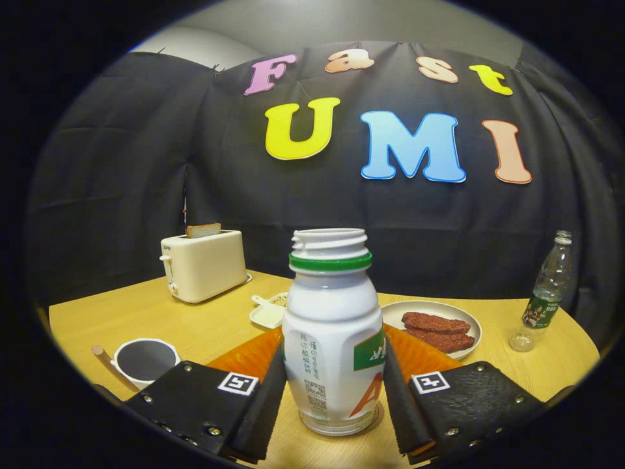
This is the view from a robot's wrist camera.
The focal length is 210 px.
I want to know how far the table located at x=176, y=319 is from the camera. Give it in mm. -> 347 mm
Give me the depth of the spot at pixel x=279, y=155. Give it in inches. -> 31.0 in
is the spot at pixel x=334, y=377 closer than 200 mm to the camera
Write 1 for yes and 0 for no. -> 1
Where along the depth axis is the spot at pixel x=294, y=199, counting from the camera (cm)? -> 76.3 cm
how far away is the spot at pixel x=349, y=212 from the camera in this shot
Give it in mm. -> 678 mm
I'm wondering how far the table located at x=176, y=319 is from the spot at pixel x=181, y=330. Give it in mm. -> 55 mm
